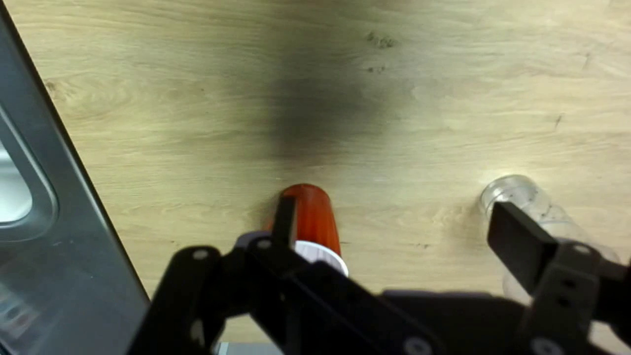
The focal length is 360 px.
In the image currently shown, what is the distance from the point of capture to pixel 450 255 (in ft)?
1.627

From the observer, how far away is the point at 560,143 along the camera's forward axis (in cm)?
38.9

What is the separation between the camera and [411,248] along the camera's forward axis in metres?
0.491

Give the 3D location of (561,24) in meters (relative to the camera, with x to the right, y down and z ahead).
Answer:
(0.215, -0.136, 0.321)

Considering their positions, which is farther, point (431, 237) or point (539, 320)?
point (431, 237)

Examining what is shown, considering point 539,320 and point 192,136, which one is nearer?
point 539,320

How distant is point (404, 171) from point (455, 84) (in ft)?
0.361

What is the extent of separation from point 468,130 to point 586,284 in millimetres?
317

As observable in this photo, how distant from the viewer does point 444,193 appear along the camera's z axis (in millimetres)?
433

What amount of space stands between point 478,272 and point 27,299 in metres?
0.723

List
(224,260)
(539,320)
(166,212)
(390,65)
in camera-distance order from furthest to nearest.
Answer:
(166,212)
(390,65)
(224,260)
(539,320)

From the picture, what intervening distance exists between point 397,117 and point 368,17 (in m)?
0.104

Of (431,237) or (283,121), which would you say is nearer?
(283,121)

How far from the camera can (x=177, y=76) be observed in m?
0.360

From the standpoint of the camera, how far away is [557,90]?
356mm

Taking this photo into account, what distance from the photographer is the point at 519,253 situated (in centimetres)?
13.6

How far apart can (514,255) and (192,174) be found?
371mm

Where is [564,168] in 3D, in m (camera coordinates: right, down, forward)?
(0.277, -0.010, 0.408)

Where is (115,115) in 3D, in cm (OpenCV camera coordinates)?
(-21.8, -6.7, 38.8)

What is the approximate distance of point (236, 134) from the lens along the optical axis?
396 millimetres

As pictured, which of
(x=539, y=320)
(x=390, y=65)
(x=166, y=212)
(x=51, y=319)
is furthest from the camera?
(x=51, y=319)

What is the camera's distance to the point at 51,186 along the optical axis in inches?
17.87

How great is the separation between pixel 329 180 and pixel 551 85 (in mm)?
246
